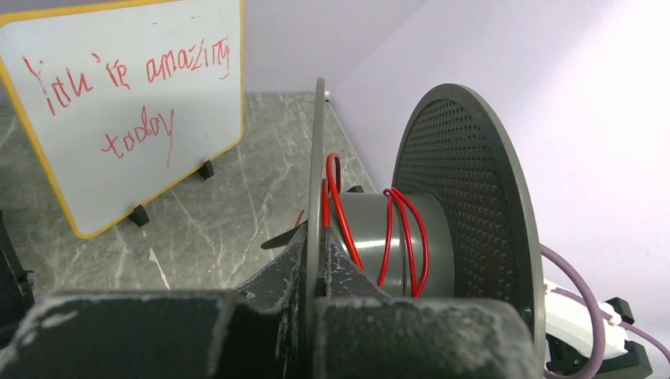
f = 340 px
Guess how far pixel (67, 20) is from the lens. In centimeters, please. 33.5
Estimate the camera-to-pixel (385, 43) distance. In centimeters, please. 90.7
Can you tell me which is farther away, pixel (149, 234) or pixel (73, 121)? pixel (149, 234)
